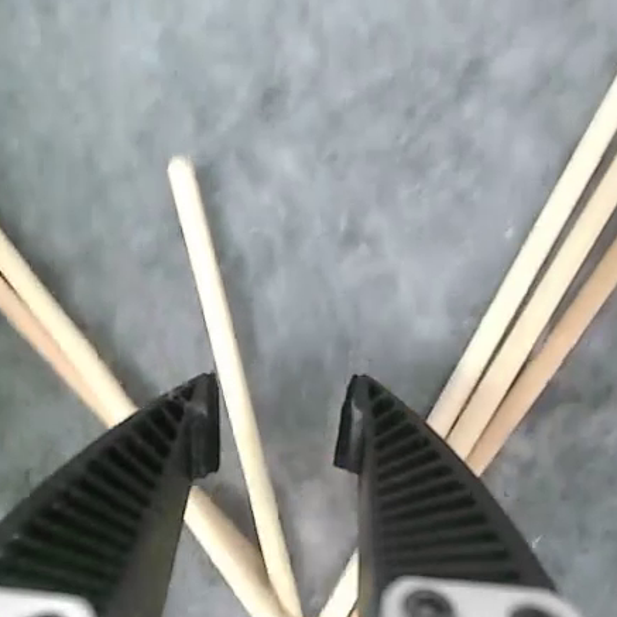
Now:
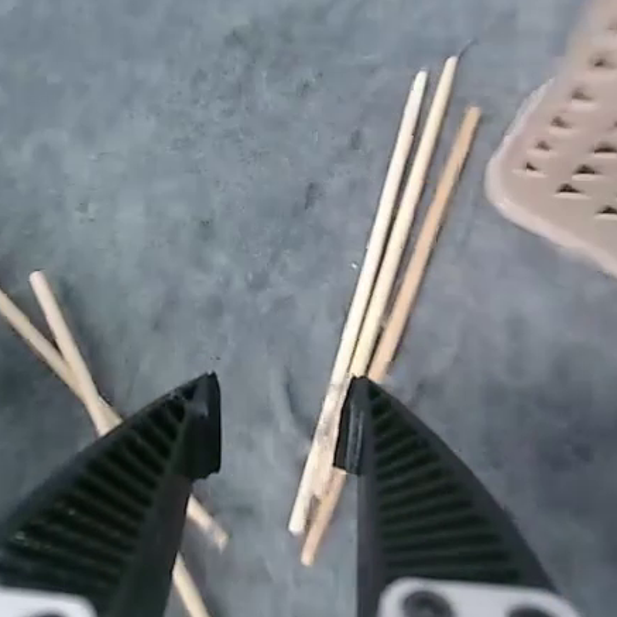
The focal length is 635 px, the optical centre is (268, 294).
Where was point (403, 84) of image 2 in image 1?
out of view
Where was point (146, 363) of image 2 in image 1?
[122, 317]
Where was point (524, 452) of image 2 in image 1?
out of view
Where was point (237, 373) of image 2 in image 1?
[271, 366]
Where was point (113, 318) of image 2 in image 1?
[75, 226]
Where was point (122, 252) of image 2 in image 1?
[104, 105]
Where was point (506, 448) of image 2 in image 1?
out of view
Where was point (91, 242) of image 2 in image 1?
[50, 72]
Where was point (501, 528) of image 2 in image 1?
on the gripper
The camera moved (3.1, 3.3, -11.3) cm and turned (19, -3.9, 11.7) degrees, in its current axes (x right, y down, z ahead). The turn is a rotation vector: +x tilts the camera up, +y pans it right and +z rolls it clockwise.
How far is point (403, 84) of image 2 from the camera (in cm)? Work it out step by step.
In image 1: out of view, so can't triangulate
Estimated depth ≈ 28.4 cm
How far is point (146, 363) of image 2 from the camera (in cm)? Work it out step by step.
In image 1: (122, 317)
Lens distortion: small
With the camera's turn undone = (122, 317) rotated by (-19, 3.9, -11.7) degrees = (188, 563)
Parallax in y = 563 - 363 = 200 px
Pixels from centre = 563 - 294 = 269 px
Depth = (focal length × move down - pixels from centre × move ahead) / parallax = (635 × 3.3 - 269 × (-11.3)) / 200 = (2095.5 - (-3039.7)) / 200 = 5135.2 / 200 = 25.7 cm
